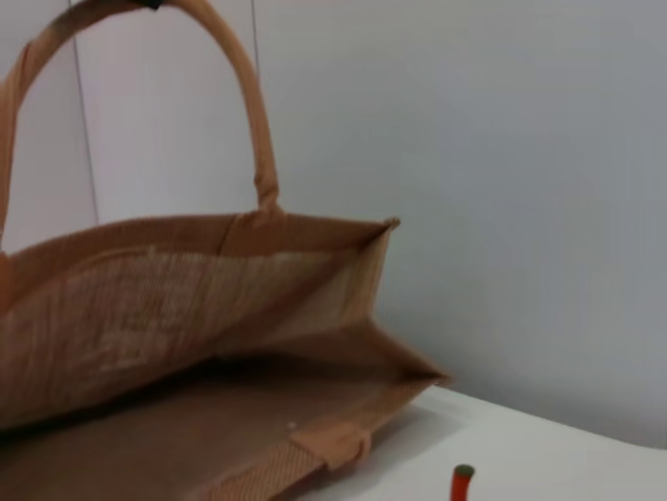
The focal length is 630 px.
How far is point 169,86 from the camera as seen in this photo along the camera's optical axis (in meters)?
0.752

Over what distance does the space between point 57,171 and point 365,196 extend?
49.9 cm

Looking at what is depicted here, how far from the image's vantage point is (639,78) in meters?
0.374

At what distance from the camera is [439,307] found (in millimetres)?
528

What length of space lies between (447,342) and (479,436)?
109mm

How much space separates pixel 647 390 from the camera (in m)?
0.411

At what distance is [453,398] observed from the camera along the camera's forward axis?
1.596 ft

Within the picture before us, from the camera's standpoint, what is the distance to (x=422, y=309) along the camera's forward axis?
541 mm

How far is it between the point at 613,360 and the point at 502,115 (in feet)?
0.599

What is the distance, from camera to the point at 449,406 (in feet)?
1.561

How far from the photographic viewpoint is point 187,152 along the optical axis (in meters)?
0.752

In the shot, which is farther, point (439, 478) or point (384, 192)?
point (384, 192)

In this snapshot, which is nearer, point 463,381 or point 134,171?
point 463,381

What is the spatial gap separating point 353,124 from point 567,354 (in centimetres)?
26.4

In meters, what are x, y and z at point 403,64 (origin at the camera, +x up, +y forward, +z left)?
(0.150, 0.505, -0.050)

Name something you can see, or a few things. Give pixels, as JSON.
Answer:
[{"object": "orange", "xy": [462, 482]}, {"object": "handbag", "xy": [210, 312]}]

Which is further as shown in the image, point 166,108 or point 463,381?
point 166,108

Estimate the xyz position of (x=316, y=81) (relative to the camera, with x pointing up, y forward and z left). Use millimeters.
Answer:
(158, 588, 23)
